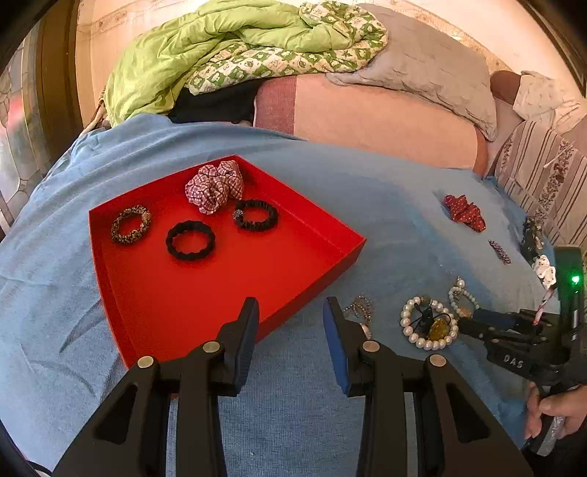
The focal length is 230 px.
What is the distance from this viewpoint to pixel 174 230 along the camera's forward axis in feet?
0.739

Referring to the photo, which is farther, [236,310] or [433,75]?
[433,75]

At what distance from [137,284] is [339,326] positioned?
0.194 meters

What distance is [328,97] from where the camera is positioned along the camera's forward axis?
18.76 inches

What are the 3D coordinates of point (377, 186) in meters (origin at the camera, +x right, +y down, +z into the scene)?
(0.155, -0.106, 0.379)

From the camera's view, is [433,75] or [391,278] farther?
[433,75]

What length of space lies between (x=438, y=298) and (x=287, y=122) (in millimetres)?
508

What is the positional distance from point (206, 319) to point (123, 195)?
19.5cm

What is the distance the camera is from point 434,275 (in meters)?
0.243

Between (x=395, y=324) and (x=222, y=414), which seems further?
(x=395, y=324)

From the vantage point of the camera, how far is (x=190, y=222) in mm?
238

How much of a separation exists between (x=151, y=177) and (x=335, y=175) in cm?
31.8

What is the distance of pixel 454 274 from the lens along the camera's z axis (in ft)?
0.808

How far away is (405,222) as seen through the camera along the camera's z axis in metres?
0.313

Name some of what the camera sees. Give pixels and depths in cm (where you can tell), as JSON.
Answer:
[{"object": "checked scrunchie", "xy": [215, 187], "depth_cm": 26.1}, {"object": "green quilt", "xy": [219, 44]}, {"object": "red tray", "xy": [219, 293], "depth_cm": 19.3}]

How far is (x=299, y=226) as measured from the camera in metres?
0.272

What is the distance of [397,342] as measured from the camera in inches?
7.02

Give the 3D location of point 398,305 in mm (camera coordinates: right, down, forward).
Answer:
(110, 62, 209)
